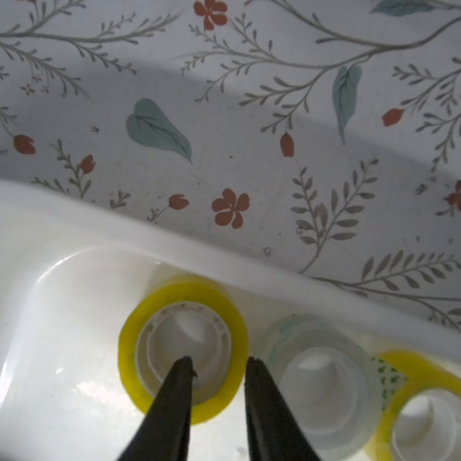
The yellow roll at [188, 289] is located 1.3 inches from the end effector's fingertips.
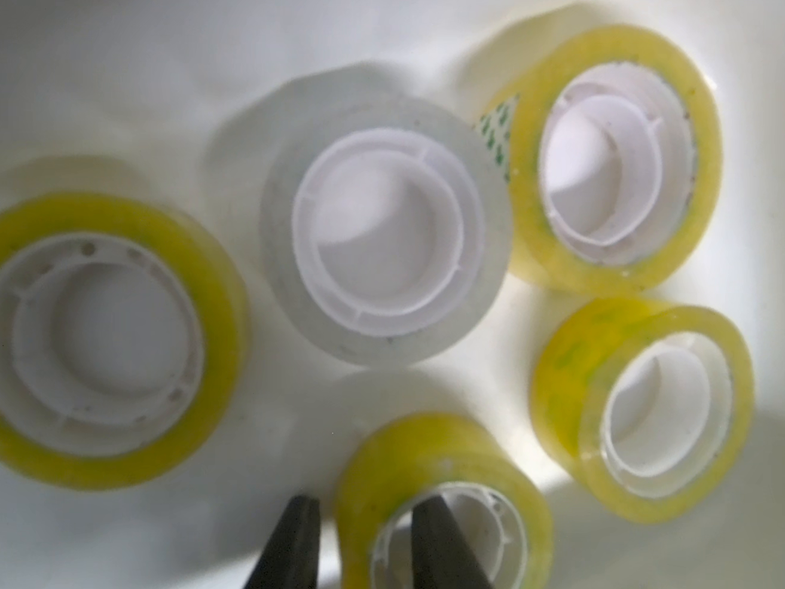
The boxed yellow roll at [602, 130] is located 3.9 inches from the end effector's fingertips.
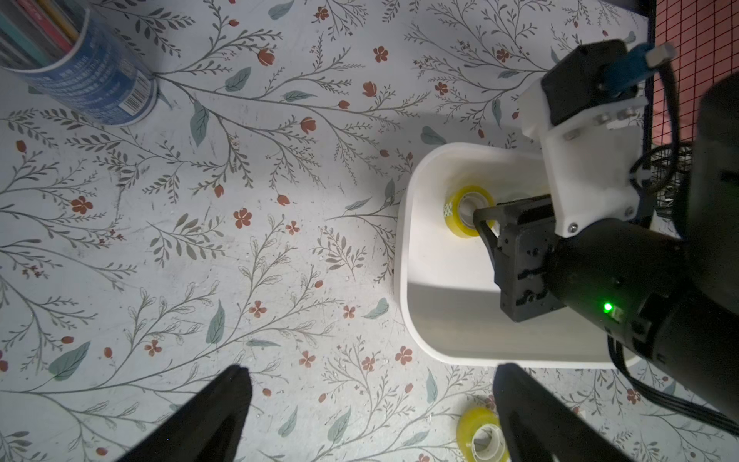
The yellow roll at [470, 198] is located 8.3 inches from the end effector's fingertips.
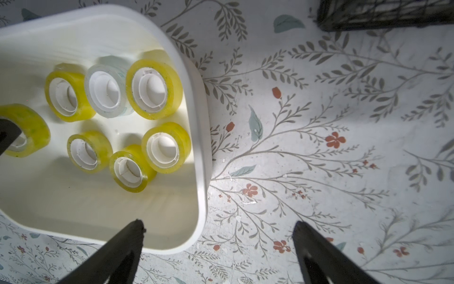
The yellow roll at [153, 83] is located 5.2 inches from the end effector's fingertips.
